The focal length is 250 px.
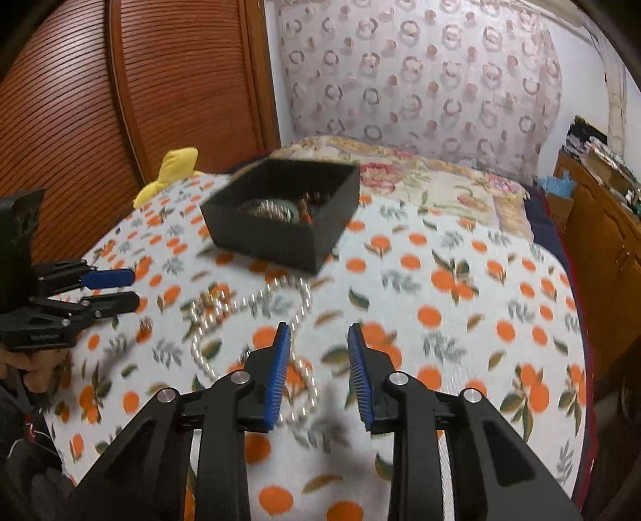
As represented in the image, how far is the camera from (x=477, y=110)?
1274 mm

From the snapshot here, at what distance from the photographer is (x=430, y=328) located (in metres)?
0.175

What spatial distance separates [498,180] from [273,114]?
6.174 ft

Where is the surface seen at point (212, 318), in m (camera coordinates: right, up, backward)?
(-0.091, -0.041, -0.195)

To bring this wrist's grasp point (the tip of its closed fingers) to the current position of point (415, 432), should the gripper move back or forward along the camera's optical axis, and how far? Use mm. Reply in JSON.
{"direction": "back", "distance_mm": 77}

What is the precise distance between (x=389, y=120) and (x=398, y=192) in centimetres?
123.0

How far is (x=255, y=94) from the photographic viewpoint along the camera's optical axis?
104.6 centimetres

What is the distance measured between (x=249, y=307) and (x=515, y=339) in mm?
232

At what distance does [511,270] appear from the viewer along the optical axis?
0.206 metres

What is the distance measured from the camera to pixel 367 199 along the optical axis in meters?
0.312

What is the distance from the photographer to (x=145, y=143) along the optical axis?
645 millimetres

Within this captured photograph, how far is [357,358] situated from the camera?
0.309 ft

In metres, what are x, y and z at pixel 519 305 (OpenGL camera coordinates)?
(0.189, -0.033, -0.176)

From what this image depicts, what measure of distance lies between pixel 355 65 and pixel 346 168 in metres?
1.938

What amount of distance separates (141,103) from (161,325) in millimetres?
888

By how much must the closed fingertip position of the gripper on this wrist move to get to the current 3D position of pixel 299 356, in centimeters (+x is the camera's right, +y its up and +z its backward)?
(-1.6, -2.5, -3.9)

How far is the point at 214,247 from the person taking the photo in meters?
0.265

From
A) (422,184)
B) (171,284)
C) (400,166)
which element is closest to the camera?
(171,284)

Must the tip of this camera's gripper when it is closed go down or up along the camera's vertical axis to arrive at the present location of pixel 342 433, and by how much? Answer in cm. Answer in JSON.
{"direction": "down", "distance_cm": 6.4}

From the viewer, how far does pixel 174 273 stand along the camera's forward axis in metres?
0.239

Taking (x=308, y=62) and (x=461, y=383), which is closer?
(x=461, y=383)

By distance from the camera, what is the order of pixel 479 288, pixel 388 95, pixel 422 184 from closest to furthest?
pixel 479 288
pixel 422 184
pixel 388 95

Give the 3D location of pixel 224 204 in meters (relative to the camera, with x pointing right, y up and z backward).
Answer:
(-0.105, 0.074, -0.255)

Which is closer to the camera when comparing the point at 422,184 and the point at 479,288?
the point at 479,288

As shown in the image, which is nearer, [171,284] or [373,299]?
[373,299]

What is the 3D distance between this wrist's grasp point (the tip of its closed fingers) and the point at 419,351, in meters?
0.082

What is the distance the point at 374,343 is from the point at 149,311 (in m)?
0.214
